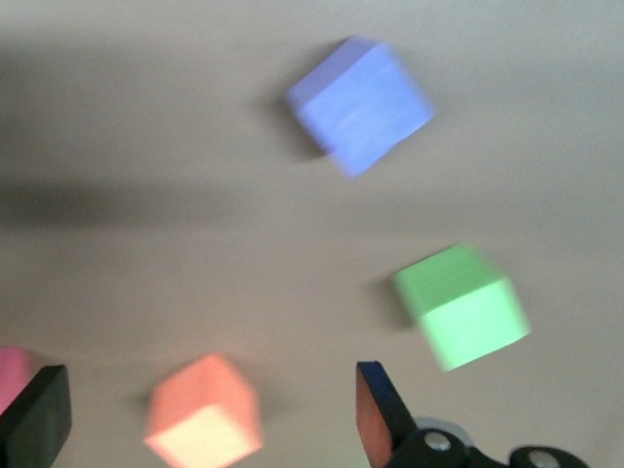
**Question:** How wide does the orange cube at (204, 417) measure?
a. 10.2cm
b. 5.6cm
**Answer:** a

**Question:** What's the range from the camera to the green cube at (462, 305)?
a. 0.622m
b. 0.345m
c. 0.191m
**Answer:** b

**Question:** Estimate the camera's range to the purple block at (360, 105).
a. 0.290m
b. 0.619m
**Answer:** a

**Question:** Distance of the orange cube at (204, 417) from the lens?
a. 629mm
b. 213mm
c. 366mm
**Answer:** c

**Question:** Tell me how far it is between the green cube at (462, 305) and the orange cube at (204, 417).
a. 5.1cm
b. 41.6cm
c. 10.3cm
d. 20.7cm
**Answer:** d

